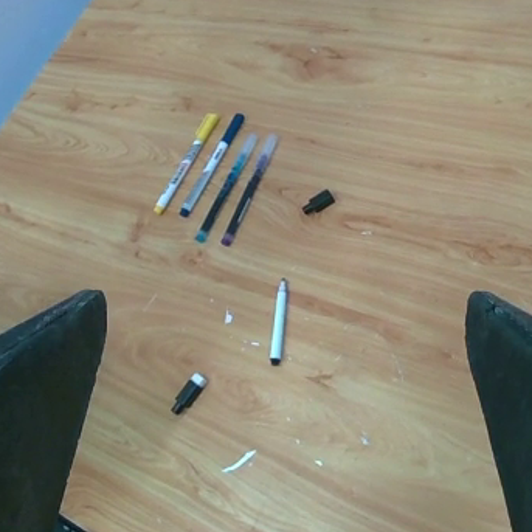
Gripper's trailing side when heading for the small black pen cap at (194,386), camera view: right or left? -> Right
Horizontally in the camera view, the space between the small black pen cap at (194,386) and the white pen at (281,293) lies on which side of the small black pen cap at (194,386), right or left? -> Right
